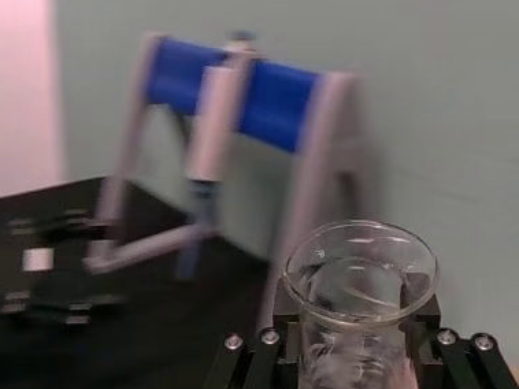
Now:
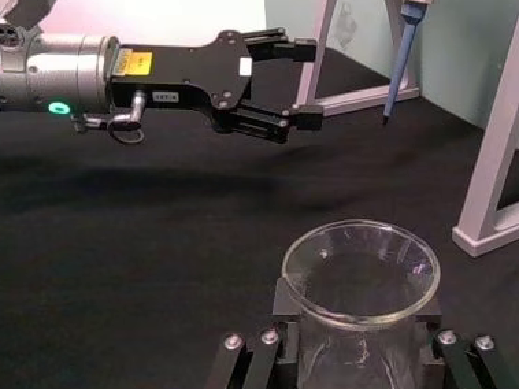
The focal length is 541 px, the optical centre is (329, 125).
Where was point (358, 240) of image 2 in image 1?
moved
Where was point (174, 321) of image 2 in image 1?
out of view
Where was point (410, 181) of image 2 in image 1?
[210, 336]
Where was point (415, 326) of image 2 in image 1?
on the gripper
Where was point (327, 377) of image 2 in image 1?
moved
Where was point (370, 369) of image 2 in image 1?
moved
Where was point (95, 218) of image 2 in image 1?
out of view
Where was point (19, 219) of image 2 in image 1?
out of view
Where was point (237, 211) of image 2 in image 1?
out of view
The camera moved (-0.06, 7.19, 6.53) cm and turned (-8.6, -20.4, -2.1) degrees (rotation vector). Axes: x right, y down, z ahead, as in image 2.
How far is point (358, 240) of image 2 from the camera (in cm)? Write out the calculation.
In image 1: it moved, so can't triangulate
Depth by eye: about 16.7 cm
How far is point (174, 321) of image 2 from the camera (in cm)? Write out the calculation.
In image 1: out of view, so can't triangulate
Depth by eye: about 33.5 cm
